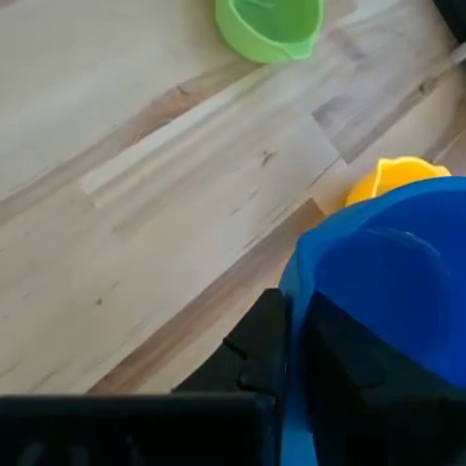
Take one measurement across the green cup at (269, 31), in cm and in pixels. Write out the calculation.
Actual span ≈ 5.9 cm
Opposite edges: (221, 31), (319, 31)
Span in the image = 319 − 221 = 98 px
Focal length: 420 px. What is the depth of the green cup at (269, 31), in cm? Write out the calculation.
Distance = focal length × actual span / span in the image = 420 × 5.9 / 98 = 25.3 cm
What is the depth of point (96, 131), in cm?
22.6
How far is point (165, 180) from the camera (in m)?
0.238
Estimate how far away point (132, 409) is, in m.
0.035
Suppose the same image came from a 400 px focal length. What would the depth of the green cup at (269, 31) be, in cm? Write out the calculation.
Distance = focal length × actual span / span in the image = 400 × 5.9 / 98 = 24.1 cm
